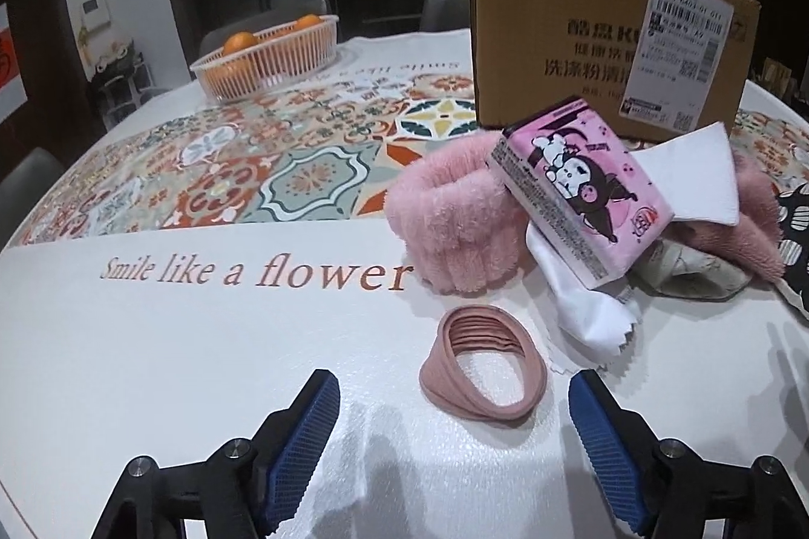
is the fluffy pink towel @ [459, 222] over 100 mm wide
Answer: No
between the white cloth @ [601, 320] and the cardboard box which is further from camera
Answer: cardboard box
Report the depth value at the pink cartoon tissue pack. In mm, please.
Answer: 128
